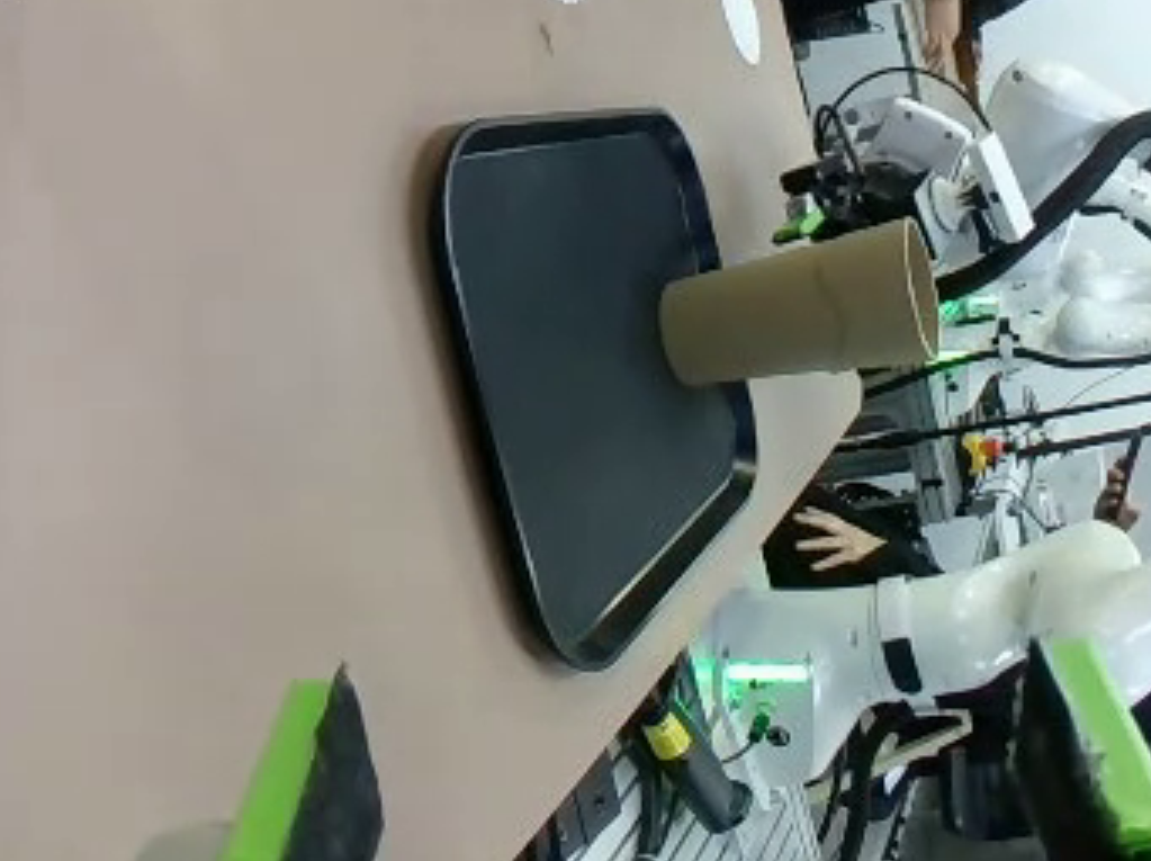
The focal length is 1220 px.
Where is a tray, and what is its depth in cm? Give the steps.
Pixel: (568, 221)
Endpoints: (545, 121), (657, 601)
Size in pixels = sqrt((657 - 545)**2 + (601 - 121)**2) = 493 px
Real size ~ 26.1 cm
Depth = focal length * real size / size in pixels = 1220 * 26.1 / 493 = 64.6 cm
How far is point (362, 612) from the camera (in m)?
0.419
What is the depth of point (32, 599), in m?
0.281
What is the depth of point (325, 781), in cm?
11.3
